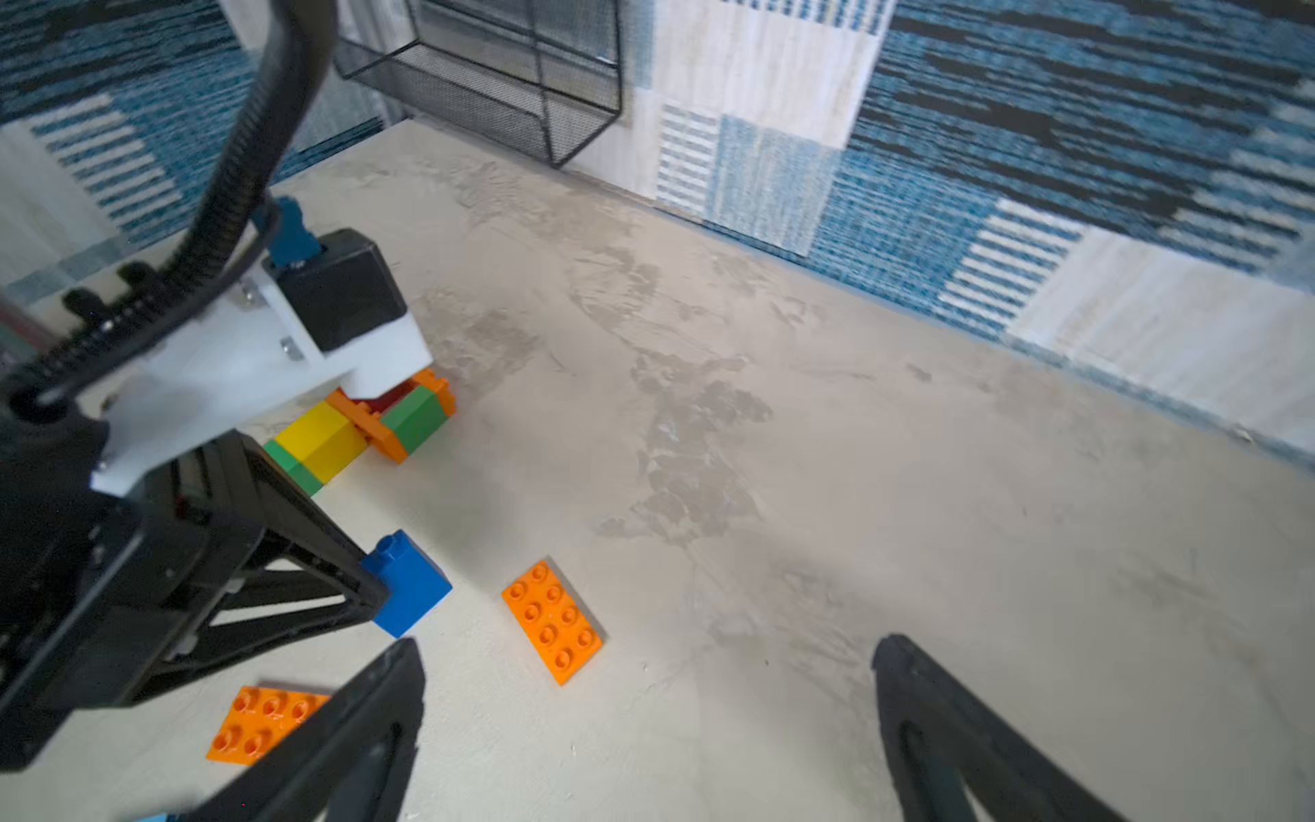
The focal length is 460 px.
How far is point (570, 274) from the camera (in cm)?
48.2
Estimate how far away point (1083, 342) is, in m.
0.44
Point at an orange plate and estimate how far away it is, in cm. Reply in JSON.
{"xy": [564, 638], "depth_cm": 28.2}
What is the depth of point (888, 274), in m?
0.49
